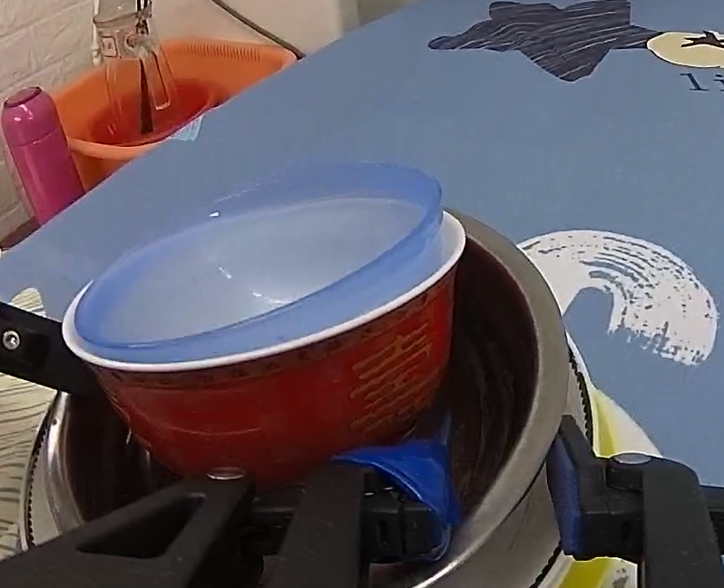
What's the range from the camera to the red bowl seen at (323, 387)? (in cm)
12.4 cm
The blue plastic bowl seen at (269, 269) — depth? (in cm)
19.0 cm
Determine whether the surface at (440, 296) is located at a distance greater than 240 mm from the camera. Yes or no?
no
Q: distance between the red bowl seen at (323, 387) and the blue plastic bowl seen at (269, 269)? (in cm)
7.3 cm
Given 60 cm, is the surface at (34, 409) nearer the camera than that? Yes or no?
yes
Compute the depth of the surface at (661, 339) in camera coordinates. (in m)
0.243 m
